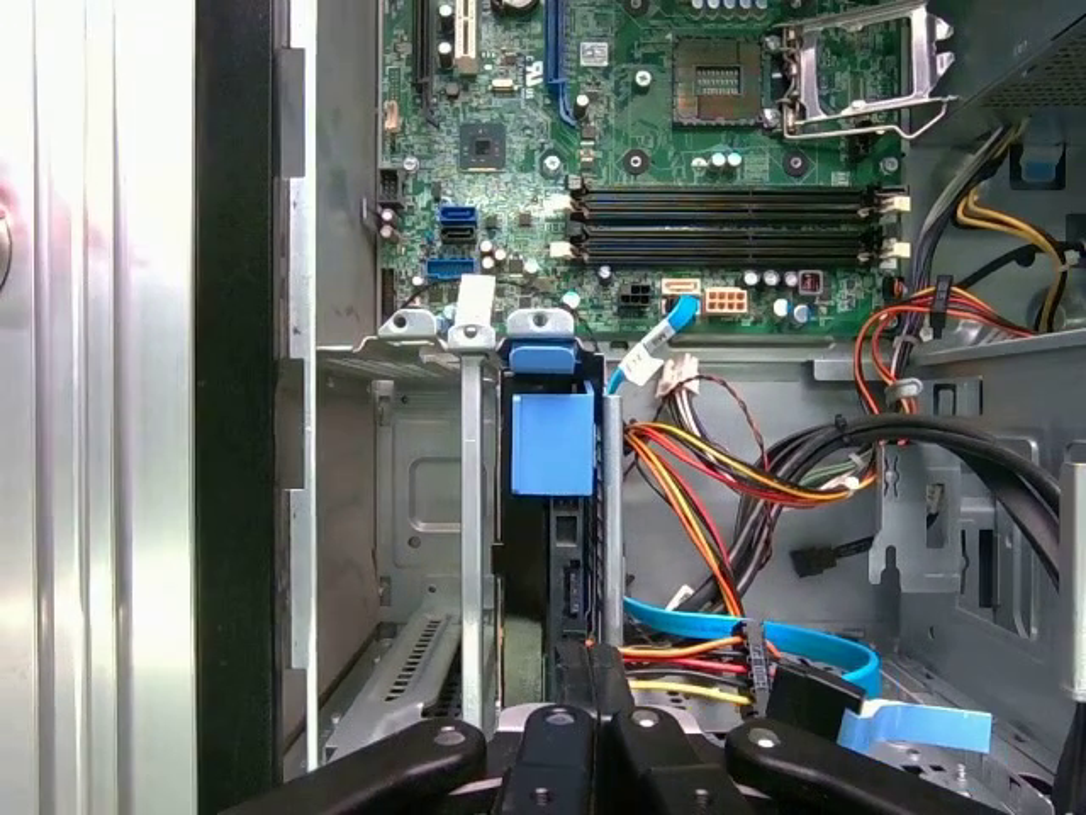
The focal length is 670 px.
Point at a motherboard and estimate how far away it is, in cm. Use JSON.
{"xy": [589, 153], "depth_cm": 31.5}
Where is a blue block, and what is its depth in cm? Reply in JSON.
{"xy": [552, 423], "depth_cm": 17.5}
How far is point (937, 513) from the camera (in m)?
0.274
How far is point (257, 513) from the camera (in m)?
0.160
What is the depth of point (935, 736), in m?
0.133
